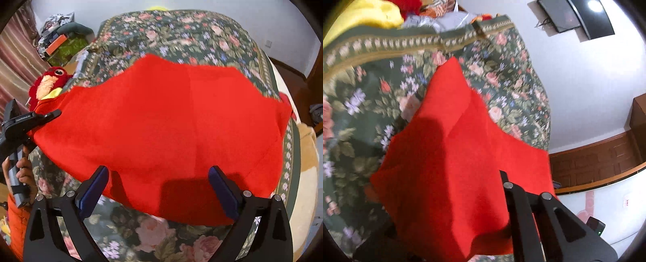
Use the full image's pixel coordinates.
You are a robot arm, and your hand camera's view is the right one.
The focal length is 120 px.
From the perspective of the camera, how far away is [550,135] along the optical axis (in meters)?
1.922

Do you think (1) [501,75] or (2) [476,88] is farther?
(1) [501,75]

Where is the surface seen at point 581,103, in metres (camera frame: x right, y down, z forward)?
(1.318, -0.354, 1.286)

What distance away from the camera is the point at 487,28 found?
11.55 inches

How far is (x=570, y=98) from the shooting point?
4.271ft

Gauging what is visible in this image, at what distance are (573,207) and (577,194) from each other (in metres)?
0.149

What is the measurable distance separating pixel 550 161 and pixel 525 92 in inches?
77.43

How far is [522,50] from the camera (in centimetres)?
46.8

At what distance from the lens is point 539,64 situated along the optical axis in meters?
1.132

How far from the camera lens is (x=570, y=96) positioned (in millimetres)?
1279

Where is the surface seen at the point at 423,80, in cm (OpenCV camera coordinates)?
(-10.8, -8.6, 18.7)

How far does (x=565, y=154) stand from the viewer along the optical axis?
6.221ft

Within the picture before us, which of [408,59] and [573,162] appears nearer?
[408,59]

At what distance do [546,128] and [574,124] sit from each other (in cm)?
150.8

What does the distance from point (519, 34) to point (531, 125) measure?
1.449 feet

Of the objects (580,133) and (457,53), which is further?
(580,133)

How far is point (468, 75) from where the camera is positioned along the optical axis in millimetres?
282
